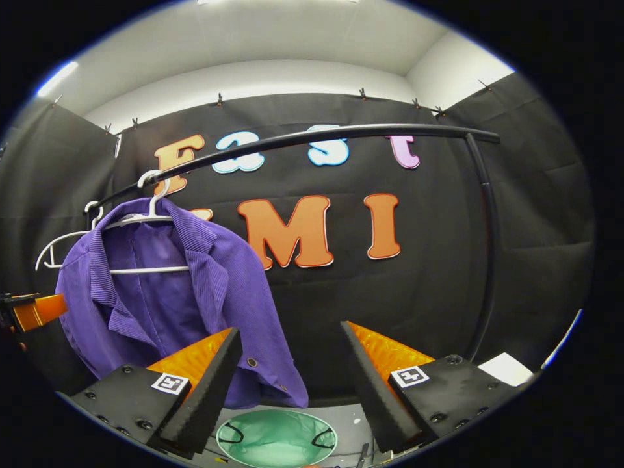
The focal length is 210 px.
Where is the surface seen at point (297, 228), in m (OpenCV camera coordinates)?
(-0.059, -0.026, 0.847)

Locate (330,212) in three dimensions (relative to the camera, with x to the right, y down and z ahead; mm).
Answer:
(78, -102, 856)

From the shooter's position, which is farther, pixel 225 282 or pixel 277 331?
pixel 277 331

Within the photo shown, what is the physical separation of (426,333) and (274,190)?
114.2cm

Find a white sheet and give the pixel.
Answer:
[506, 368]

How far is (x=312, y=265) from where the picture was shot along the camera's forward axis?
851 millimetres

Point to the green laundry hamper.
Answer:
(277,437)

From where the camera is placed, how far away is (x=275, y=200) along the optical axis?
843mm

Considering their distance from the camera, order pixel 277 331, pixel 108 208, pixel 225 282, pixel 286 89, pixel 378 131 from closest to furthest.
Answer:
pixel 378 131, pixel 225 282, pixel 277 331, pixel 108 208, pixel 286 89

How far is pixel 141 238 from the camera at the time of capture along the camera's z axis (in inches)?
11.23

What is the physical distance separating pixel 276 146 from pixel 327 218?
24.65 inches

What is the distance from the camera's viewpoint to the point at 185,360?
0.078 m

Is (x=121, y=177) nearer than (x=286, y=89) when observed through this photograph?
Yes

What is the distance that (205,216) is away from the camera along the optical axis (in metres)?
0.800

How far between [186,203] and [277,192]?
42.0cm

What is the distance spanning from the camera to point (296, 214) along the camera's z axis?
0.847 metres

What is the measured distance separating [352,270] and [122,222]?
817mm

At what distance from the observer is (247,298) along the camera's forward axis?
322 mm

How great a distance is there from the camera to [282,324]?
0.848 m
